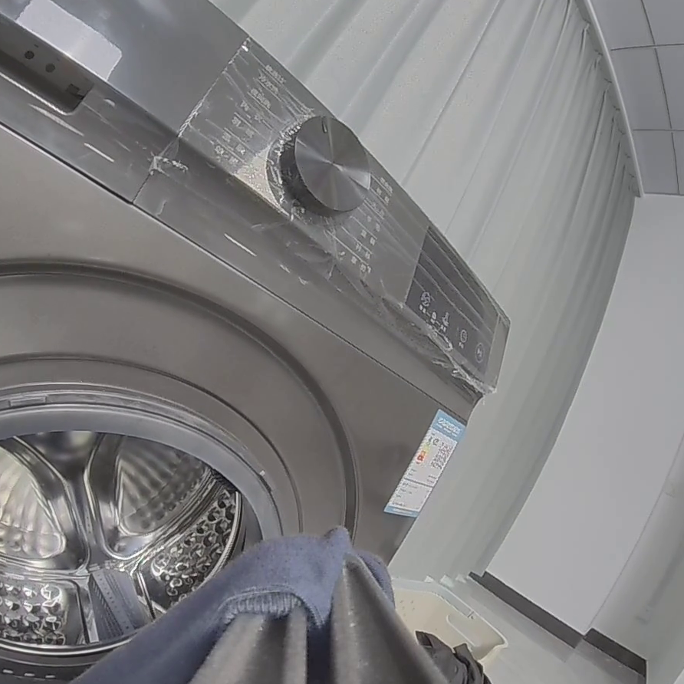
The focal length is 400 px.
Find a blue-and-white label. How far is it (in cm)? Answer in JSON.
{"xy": [439, 441], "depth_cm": 38.2}
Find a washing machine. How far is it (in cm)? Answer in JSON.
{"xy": [87, 310], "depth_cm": 19.3}
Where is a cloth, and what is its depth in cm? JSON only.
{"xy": [459, 665], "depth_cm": 57.8}
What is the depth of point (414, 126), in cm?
101.0
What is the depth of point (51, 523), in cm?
46.6
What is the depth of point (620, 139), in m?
2.016
